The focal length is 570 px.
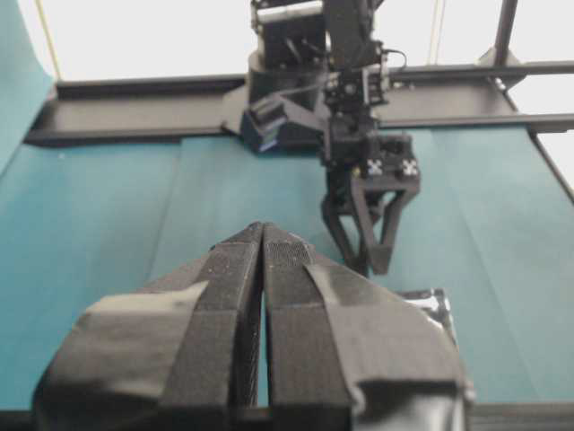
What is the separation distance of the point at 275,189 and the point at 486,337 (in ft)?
0.99

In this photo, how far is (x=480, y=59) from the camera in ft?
3.01

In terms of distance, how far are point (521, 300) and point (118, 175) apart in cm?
50.1

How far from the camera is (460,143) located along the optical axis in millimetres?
766

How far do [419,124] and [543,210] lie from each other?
219 mm

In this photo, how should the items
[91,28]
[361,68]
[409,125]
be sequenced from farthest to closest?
[91,28]
[409,125]
[361,68]

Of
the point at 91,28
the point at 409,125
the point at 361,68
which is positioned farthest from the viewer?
the point at 91,28

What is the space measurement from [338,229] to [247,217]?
142mm

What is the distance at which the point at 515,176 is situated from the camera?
70.1cm

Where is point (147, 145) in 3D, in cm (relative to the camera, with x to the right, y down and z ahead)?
(-18.2, -9.4, 80.6)

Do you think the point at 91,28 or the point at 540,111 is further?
the point at 91,28

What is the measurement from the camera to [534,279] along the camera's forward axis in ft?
1.83

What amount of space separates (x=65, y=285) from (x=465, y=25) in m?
1.18

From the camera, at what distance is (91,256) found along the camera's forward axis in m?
0.62

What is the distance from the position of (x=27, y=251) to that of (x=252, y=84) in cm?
34.7

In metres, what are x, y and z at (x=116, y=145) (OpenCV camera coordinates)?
(-0.228, -0.095, 0.813)

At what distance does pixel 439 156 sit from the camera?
74.3 cm

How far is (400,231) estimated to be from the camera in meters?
0.62

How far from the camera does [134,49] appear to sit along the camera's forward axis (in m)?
1.46

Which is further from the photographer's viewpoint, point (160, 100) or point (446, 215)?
point (160, 100)

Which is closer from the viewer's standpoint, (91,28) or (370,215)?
(370,215)

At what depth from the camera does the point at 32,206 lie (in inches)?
27.58

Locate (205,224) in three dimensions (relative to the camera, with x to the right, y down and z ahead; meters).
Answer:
(-0.080, 0.015, 0.647)
